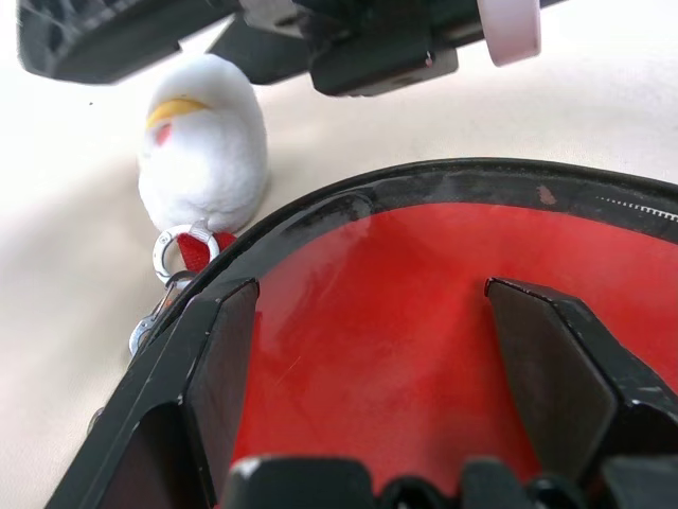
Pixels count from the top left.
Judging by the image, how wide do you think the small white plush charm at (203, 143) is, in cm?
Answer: about 4.1 cm
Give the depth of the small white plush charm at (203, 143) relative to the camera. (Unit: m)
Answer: about 0.135 m
